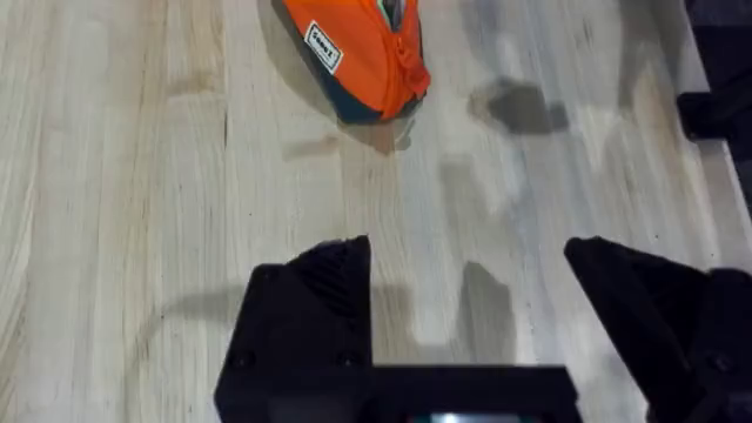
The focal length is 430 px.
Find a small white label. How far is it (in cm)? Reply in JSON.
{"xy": [330, 54], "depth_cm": 32.5}
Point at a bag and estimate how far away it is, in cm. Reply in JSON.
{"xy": [374, 78], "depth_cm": 31.3}
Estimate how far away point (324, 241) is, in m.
0.332
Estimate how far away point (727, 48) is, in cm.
41.7
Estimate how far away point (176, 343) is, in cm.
30.3
